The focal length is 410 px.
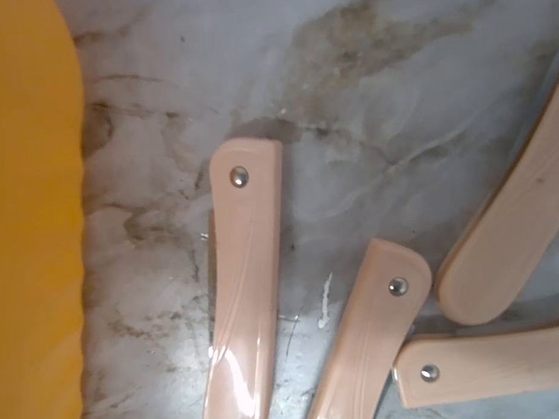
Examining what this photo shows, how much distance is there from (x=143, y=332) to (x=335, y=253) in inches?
2.85

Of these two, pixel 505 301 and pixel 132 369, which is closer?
pixel 505 301

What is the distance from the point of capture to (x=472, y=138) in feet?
0.402

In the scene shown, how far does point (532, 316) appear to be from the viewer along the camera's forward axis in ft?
0.415

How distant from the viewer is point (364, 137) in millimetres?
126

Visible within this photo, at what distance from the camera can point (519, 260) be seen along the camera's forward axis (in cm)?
11.6

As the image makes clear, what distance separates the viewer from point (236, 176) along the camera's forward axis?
0.409 ft

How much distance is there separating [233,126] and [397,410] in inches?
4.17

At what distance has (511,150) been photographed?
0.122 meters

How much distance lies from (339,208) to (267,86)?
0.135 ft

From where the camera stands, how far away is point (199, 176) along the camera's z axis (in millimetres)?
132

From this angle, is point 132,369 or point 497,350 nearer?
point 497,350

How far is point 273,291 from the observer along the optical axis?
5.06 inches

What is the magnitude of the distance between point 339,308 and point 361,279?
0.047 feet

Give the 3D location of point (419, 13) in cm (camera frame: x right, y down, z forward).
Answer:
(4.0, -5.1, 12.0)

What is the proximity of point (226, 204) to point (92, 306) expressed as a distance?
6.2 centimetres

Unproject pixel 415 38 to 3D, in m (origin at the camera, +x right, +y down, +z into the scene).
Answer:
(0.039, -0.045, 0.121)

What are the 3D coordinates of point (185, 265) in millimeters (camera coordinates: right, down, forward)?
(-31, 18, 136)

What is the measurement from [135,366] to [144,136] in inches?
2.97

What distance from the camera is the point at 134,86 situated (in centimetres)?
13.1
